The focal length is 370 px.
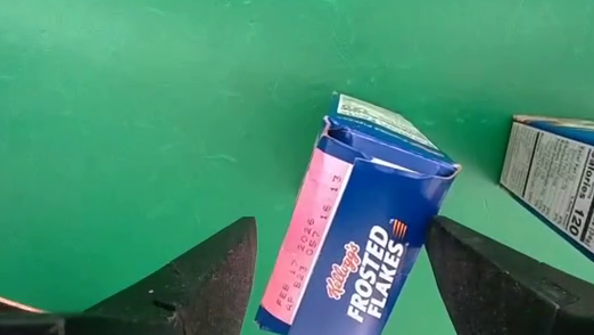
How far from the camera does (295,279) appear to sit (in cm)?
10.8

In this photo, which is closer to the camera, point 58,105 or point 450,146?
point 450,146

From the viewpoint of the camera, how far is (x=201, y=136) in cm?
23.5

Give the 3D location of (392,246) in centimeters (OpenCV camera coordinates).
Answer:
(2.7, 2.2, 10.2)

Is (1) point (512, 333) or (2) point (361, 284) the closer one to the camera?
(1) point (512, 333)

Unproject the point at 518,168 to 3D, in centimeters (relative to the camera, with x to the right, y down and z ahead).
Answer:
(11.7, 0.0, 18.8)

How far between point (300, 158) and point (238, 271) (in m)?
0.146

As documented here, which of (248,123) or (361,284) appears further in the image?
(248,123)

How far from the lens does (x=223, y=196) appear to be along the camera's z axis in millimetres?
244

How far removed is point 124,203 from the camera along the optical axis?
256mm

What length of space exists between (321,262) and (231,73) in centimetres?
15.0

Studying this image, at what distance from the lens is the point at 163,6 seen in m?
0.218

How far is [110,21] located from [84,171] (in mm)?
100

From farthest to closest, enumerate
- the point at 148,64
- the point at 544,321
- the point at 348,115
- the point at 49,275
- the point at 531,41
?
the point at 49,275 → the point at 148,64 → the point at 531,41 → the point at 348,115 → the point at 544,321

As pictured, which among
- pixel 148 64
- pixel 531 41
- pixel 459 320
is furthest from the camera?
pixel 148 64

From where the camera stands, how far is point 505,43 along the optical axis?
0.194 meters

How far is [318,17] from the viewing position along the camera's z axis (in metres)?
0.206

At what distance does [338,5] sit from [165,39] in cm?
10.3

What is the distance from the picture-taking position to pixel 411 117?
21.2 cm

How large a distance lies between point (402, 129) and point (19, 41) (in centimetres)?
24.2

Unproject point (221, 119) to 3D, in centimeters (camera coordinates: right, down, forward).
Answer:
(-4.6, -3.0, 23.0)

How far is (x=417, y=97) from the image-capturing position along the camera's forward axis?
0.209m
